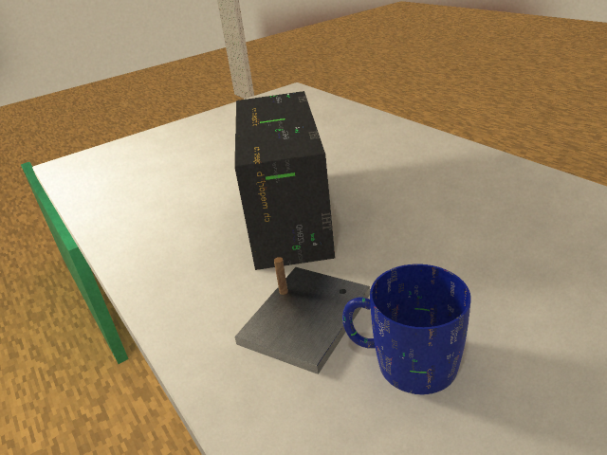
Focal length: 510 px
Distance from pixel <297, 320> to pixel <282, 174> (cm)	17.3 cm
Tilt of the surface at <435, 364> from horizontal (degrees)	86°
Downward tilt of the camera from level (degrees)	33°
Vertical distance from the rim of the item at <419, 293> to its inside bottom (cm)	8.7 cm
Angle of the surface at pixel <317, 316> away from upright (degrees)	90°
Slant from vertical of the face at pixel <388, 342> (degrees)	2°
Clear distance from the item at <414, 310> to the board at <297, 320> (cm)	2.6 cm
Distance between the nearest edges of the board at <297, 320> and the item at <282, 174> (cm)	2.1 cm
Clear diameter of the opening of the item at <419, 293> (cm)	8.6 cm
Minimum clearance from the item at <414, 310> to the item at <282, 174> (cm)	15.9 cm
